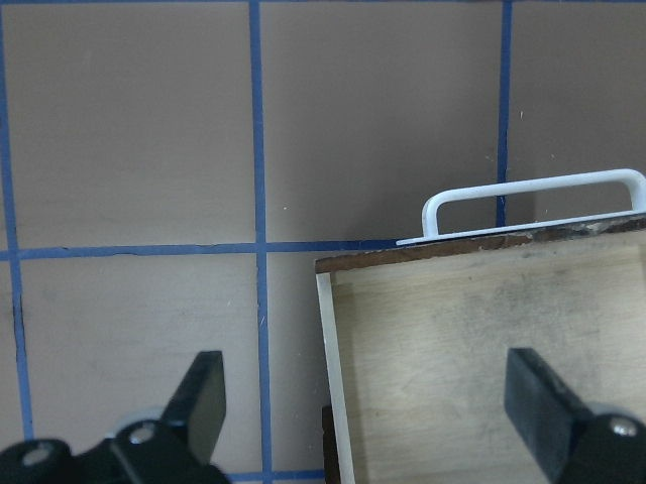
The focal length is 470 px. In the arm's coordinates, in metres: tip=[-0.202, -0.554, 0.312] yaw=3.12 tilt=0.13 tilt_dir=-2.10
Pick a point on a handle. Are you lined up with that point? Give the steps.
Handle: at (631, 178)
Spot straight below the gripper: (338, 275)
Gap right in the image ≈ 0.212 m
Gap up in the image ≈ 0.063 m
Image right, in the arm's axes = (cos(yaw), sin(yaw)) = (cos(3.12), sin(3.12)) = (-1.000, 0.022)
Image up, in the arm's axes = (-sin(yaw), cos(yaw)) = (-0.022, -1.000)
Move = gap right × image right + gap up × image up = 0.212 × (-1.000, 0.022) + 0.063 × (-0.022, -1.000) = (-0.213, -0.058) m
Goal = tip + move = (-0.202, -0.554) + (-0.213, -0.058) = (-0.415, -0.612) m
Length of the move = √((-0.213)² + (-0.058)²) = 0.221 m
Lined up (within 0.02 m)? 0.221 ≥ 0.02, so no
